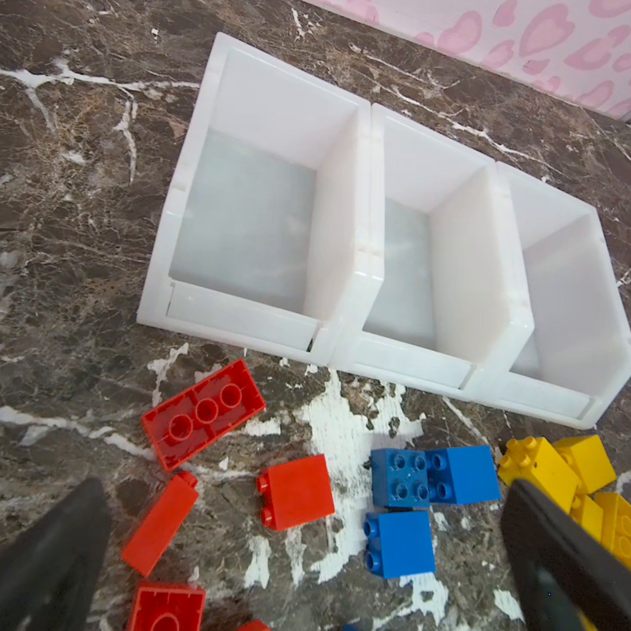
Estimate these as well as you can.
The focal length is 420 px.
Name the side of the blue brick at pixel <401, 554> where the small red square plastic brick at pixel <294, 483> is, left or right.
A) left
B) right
A
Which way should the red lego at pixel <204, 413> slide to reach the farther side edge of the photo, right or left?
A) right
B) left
A
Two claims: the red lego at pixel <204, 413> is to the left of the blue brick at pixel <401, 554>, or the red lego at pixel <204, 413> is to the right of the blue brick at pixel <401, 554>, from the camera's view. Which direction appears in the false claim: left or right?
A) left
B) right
B
